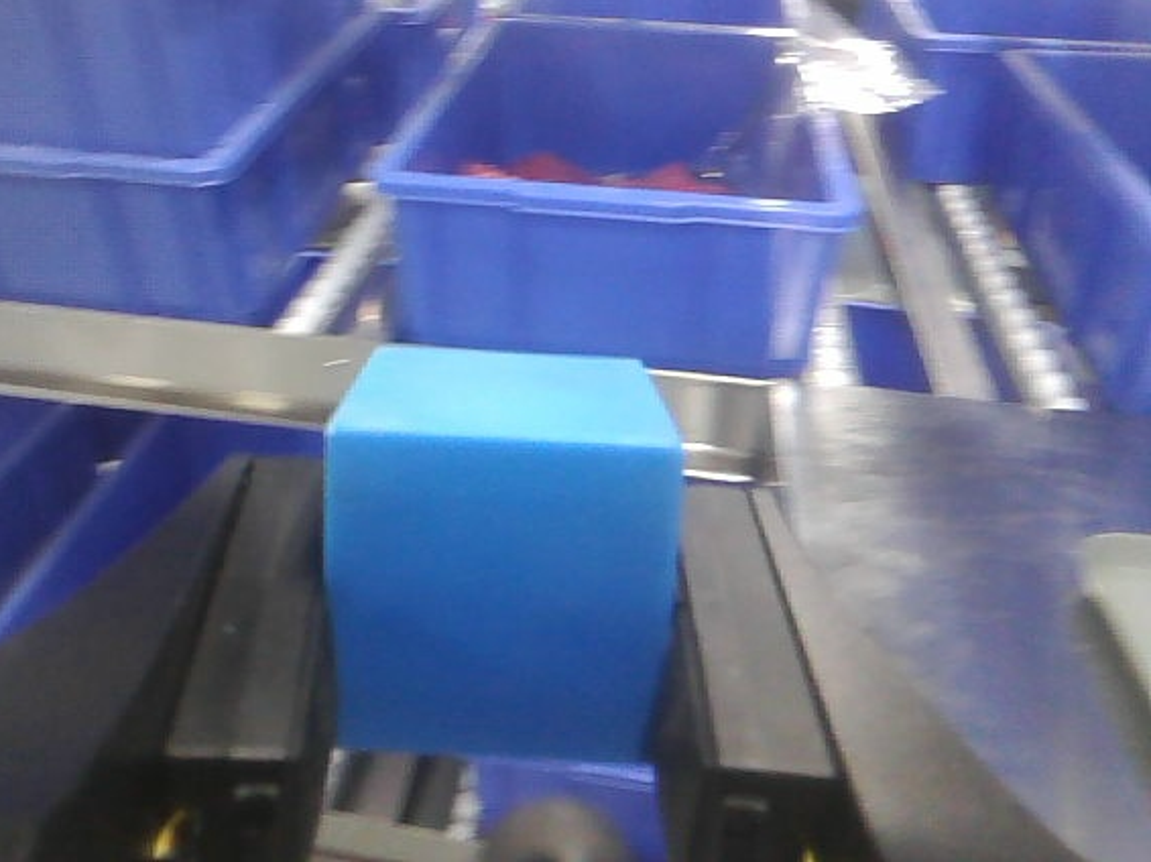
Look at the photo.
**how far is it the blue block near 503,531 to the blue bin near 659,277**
644 mm

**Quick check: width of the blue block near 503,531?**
35 mm

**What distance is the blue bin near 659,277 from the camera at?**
727 mm

